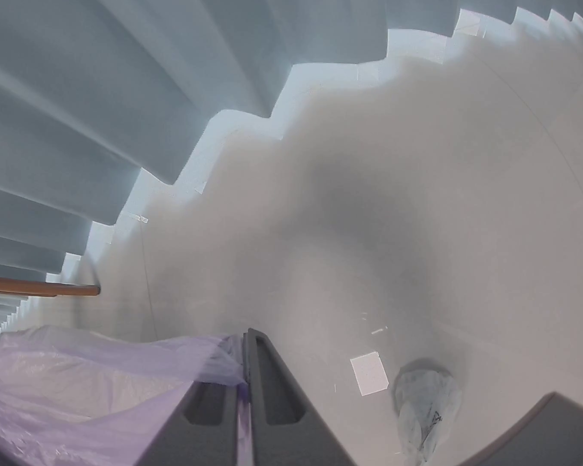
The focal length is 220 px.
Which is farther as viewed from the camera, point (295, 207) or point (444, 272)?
point (295, 207)

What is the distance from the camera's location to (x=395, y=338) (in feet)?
0.865

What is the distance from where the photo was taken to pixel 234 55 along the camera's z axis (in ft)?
0.740

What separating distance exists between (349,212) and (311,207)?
56mm

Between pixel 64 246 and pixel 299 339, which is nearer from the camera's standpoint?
pixel 299 339

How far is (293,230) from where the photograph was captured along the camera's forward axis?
0.332 meters

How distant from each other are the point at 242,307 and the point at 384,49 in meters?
0.471

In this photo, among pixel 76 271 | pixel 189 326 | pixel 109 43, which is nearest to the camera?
pixel 109 43

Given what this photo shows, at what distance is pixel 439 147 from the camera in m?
0.296

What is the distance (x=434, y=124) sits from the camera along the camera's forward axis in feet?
0.998

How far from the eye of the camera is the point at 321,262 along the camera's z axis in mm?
310

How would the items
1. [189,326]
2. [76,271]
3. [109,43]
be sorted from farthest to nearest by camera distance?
[76,271], [189,326], [109,43]

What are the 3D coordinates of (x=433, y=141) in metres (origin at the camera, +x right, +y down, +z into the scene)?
(0.219, -0.133, 0.300)

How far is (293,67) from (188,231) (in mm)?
400

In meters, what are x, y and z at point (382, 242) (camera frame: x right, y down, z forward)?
(0.123, 0.013, 0.294)

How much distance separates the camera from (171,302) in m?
0.361

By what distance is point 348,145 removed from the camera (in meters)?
0.336

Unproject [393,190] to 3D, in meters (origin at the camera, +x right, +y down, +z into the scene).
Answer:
(0.144, -0.059, 0.304)

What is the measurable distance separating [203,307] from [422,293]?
32.5 cm

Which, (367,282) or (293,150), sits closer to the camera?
(367,282)

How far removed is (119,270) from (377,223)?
1.770ft

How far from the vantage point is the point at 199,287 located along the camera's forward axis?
35.2 centimetres

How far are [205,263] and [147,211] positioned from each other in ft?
0.702
